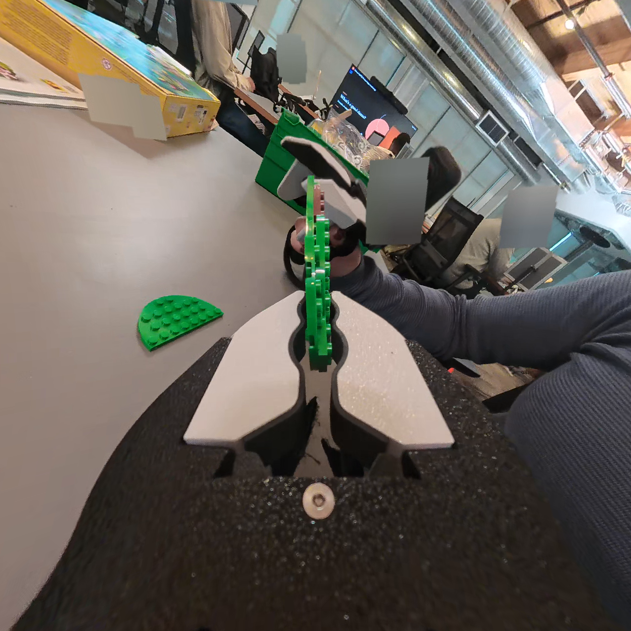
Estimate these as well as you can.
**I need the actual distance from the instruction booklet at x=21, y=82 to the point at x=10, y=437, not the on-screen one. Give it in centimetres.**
37.2 cm

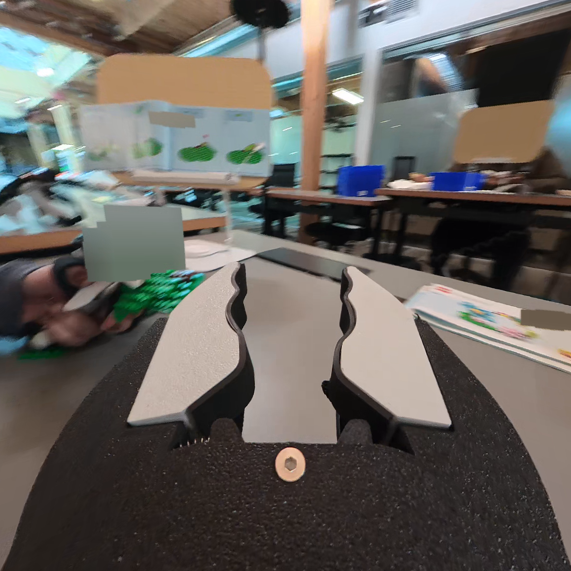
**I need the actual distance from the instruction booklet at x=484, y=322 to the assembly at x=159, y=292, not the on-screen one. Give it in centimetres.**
38.0 cm

